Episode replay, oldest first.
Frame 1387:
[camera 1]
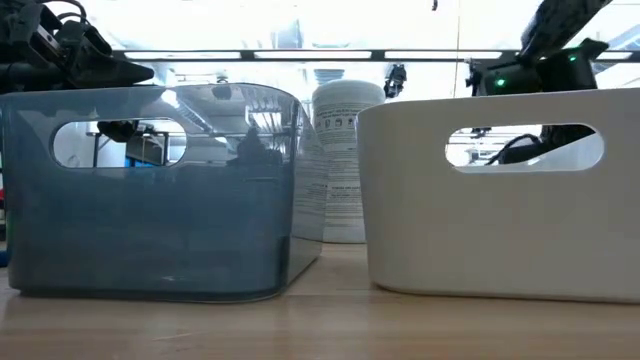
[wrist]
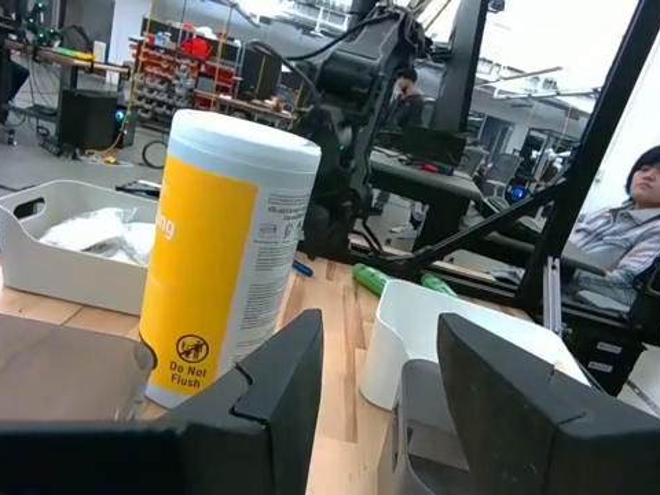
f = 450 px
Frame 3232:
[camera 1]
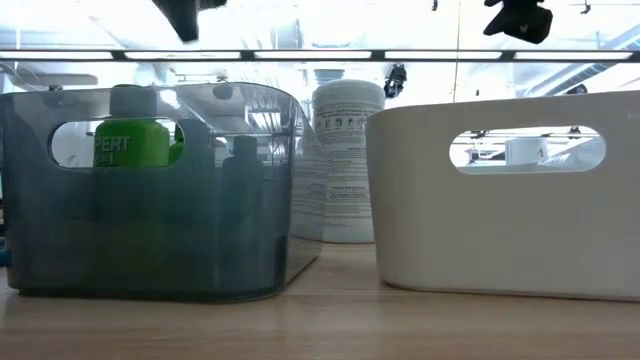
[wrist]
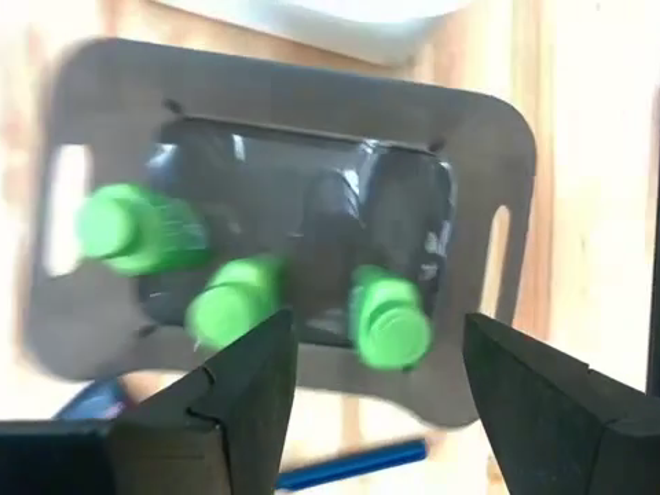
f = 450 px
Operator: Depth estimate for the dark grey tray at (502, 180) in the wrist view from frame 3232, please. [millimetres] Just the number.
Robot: 186
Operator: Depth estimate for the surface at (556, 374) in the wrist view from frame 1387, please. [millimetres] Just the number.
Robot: 71
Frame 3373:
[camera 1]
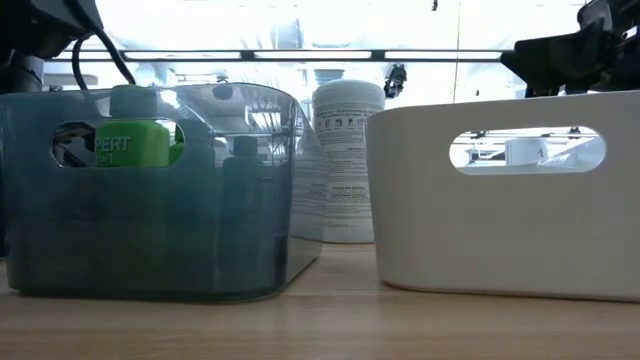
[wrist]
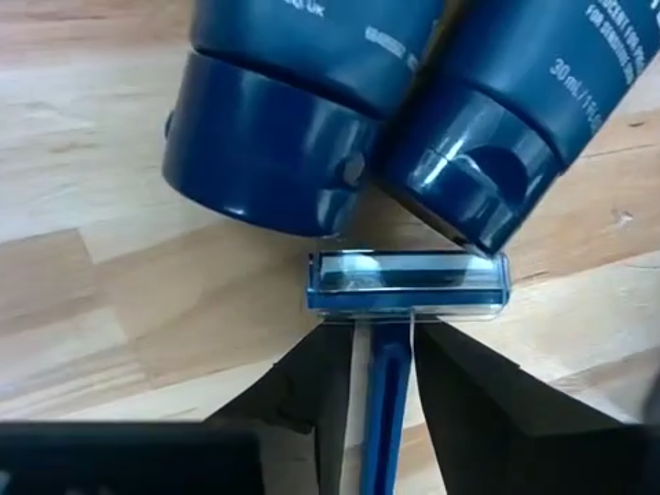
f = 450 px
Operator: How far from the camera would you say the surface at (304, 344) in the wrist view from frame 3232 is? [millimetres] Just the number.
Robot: 259
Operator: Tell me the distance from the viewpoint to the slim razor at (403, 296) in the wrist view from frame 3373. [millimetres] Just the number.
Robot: 83
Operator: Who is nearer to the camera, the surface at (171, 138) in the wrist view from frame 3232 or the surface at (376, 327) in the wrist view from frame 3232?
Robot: surface at (376, 327) in the wrist view from frame 3232
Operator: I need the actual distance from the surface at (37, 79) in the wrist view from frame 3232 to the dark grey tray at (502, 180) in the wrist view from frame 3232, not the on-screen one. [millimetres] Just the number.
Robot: 254
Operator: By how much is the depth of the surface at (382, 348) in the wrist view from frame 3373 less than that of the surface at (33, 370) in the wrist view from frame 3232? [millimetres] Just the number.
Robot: 160
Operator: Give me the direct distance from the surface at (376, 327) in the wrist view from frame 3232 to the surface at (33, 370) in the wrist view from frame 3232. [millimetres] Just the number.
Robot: 214
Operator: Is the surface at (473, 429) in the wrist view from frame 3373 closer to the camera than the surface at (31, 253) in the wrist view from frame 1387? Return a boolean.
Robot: True
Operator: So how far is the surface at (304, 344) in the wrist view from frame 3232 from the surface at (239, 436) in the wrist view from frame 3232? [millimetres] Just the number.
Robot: 196
